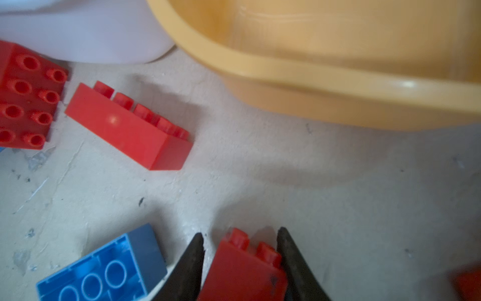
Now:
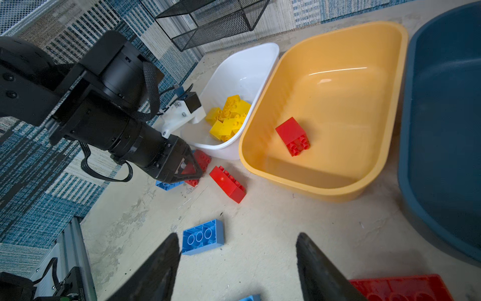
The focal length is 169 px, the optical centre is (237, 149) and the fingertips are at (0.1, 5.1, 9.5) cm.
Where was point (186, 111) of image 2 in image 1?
out of view
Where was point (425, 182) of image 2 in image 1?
out of view
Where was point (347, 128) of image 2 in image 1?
out of view
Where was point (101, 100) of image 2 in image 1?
out of view
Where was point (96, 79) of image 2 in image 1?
out of view
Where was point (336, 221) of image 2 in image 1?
[408, 164]
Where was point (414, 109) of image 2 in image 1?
out of view
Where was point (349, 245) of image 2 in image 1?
[439, 207]
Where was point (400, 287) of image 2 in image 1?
out of view
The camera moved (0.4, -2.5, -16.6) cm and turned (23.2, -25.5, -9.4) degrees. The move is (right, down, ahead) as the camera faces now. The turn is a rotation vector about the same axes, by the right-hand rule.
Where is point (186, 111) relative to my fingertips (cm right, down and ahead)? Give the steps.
Same point in image 1: out of view, so can't triangulate
Depth by eye ≈ 28.8 cm
Right of the camera ≈ -8.8 cm
Down from the camera ≈ -6.0 cm
From the fingertips = (right, down, depth) - fingertips = (-8.8, -6.0, 28.8) - (0.1, 5.1, 9.5) = (-8.9, -11.1, 19.3) cm
Between the fingers? no
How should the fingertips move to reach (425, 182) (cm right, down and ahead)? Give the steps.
Same point in image 1: out of view, so can't triangulate
Depth by eye ≈ 17.1 cm
Right of the camera ≈ 19.1 cm
Down from the camera ≈ 3.2 cm
From the fingertips = (right, down, depth) - fingertips = (19.1, 3.2, 17.1) - (0.1, 5.1, 9.5) = (19.0, -1.9, 7.6) cm
Between the fingers? no
